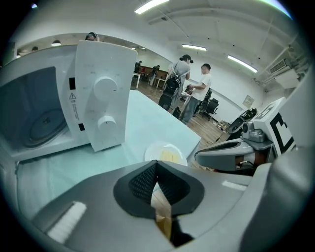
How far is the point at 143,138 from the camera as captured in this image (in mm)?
290

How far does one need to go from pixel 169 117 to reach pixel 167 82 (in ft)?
4.23

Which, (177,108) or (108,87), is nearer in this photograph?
(108,87)

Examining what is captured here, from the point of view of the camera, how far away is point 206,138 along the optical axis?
6.632 ft

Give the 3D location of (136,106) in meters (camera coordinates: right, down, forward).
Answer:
(-0.139, -0.123, 0.484)

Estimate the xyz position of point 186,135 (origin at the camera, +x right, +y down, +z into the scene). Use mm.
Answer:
(162, 62, 390)

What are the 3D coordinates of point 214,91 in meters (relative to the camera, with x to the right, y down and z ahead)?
(3.206, -1.842, 3.330)

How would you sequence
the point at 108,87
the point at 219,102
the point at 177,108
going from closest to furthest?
1. the point at 108,87
2. the point at 177,108
3. the point at 219,102

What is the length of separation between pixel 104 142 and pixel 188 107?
1.93 metres

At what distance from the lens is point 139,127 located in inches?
13.07

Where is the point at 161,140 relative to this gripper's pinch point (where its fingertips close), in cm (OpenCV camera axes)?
(1.3, 1.5, 19.8)

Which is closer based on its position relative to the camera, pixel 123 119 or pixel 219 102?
pixel 123 119

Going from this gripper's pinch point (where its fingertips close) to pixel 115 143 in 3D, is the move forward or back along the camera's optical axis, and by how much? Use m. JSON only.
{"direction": "forward", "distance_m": 0.087}

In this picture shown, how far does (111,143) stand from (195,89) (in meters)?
1.93

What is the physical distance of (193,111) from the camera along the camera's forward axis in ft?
5.88

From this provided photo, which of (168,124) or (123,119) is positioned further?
(168,124)

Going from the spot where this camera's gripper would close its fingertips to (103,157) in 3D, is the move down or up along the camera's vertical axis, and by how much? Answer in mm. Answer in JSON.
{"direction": "down", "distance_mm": 43}

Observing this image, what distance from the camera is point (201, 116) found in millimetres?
3281

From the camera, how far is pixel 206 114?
3.64m

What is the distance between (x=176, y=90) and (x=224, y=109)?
364.6 centimetres

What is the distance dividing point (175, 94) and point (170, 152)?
150.1 cm

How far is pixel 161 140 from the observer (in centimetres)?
31.1

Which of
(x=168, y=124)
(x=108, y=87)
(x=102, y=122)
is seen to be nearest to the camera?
(x=108, y=87)

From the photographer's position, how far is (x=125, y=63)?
101mm

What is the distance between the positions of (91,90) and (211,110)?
437.0 cm

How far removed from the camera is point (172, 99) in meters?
1.58

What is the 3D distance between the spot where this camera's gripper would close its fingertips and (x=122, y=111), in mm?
124
